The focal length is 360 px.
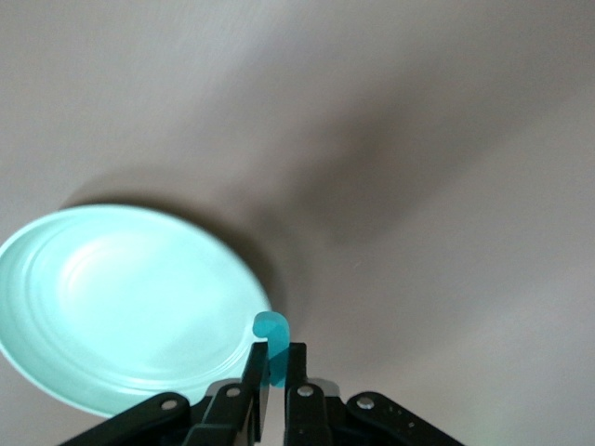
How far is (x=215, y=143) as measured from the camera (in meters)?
0.22

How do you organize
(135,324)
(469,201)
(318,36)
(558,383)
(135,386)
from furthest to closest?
(558,383)
(135,386)
(135,324)
(469,201)
(318,36)

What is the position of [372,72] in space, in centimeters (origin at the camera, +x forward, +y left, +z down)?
(20.7, -4.2, -8.9)

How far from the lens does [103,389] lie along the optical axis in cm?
29.0

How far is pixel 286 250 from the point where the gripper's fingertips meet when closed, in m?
0.10

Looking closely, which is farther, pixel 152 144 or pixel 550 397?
pixel 550 397

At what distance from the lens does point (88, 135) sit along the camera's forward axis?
8.57 inches

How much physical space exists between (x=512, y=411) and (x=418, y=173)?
0.27m

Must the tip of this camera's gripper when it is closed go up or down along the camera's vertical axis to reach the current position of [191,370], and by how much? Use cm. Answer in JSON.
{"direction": "down", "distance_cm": 5.5}

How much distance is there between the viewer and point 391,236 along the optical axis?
0.836 ft

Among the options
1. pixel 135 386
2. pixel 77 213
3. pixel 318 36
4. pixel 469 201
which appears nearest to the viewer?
pixel 318 36

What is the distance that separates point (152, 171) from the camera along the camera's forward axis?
229 millimetres

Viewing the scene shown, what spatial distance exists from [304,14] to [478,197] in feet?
0.53

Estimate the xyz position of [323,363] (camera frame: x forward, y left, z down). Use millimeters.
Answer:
(307, -20, 117)

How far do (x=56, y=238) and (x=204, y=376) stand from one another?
15.4 cm

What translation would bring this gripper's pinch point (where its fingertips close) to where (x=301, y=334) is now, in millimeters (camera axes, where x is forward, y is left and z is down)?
(128, -11, 25)

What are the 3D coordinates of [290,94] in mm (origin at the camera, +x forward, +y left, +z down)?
(211, 6, -78)

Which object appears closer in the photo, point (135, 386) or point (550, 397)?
point (135, 386)

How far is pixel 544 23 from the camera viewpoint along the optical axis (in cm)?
19.8

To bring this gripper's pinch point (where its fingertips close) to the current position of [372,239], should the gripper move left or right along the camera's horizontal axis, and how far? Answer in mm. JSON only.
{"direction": "right", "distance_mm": 61}

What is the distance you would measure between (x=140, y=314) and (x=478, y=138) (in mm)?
266

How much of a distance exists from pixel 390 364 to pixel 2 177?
31.8 centimetres

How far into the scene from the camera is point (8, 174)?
0.743 feet

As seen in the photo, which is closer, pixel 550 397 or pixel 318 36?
pixel 318 36

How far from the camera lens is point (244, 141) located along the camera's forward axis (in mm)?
222

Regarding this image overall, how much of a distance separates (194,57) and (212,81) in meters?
0.01

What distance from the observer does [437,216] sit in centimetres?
24.9
